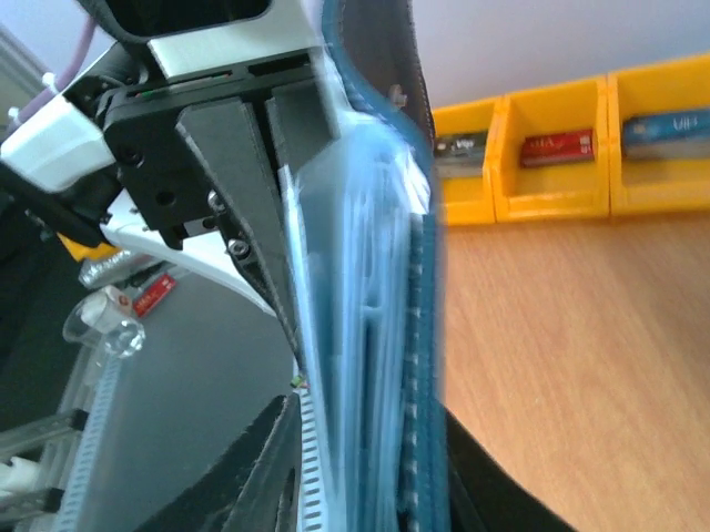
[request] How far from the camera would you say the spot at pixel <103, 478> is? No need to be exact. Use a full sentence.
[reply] The spot at pixel <103, 478> sits 59 cm from the camera.
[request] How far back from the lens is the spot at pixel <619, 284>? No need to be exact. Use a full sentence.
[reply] The depth at the spot at pixel <619, 284> is 44 cm.
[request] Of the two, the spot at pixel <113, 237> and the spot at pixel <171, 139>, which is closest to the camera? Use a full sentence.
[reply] From the camera's viewpoint, the closer of the spot at pixel <113, 237> and the spot at pixel <171, 139> is the spot at pixel <171, 139>.
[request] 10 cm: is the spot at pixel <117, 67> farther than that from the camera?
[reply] Yes.
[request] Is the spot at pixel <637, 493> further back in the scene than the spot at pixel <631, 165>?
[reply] No.
